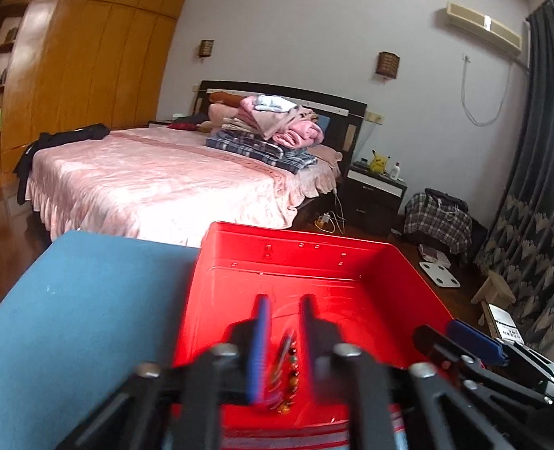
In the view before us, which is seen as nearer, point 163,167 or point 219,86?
point 163,167

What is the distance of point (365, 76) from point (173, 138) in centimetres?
174.4

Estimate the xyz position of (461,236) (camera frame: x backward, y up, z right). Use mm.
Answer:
(-1676, -71, 1545)

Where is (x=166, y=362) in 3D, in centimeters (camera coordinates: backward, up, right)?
(-17.6, -11.6, -9.7)

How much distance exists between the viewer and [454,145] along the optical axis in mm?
1746

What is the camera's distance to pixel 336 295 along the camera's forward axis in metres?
0.310

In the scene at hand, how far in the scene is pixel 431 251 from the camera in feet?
5.844

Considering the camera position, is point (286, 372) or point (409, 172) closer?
point (286, 372)

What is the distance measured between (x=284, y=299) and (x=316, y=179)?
1402 mm

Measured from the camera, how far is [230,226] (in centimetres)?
28.7

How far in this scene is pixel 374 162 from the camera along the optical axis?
1806 mm

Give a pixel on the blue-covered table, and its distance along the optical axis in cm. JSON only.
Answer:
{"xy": [81, 301], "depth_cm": 20.1}

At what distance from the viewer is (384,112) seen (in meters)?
1.958

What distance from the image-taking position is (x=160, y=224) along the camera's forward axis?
0.552 m

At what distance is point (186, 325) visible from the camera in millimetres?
146

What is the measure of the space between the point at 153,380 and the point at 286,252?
0.256 meters

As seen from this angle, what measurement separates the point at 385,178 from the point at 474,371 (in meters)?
1.892

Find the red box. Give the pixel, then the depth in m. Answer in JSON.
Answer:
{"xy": [405, 277], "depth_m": 0.276}

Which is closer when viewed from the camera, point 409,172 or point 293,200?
point 293,200

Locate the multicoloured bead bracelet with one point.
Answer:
(284, 366)
